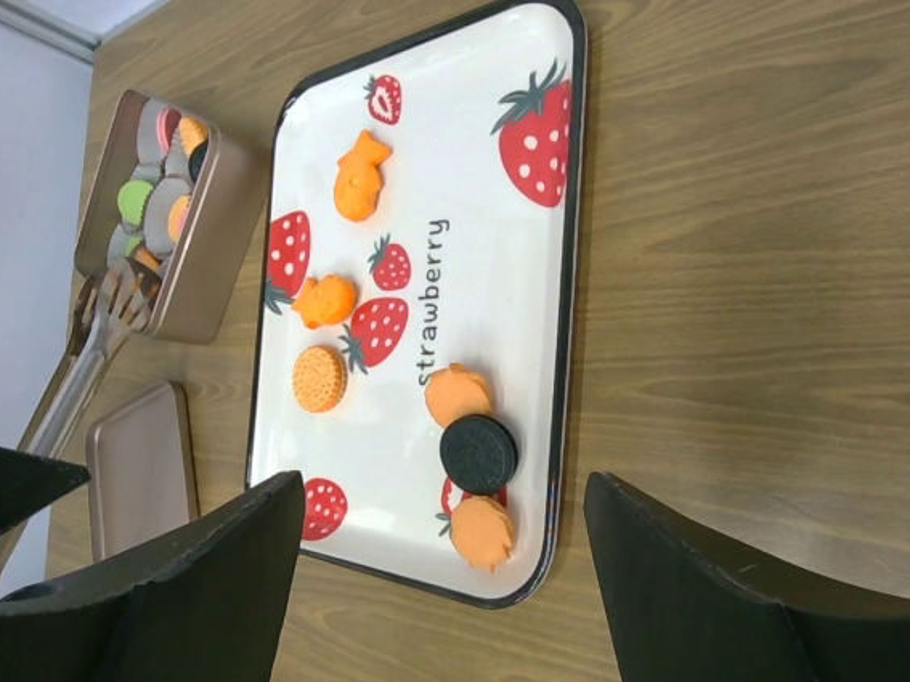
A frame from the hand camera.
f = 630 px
From the camera's view, is it false that the small orange cookie seen at [318, 376] is to the left of the gripper?
no
For a person standing where the camera is and facing the same way, which hand, left or right, is nearer to the small orange cookie seen at [318, 376]?
left
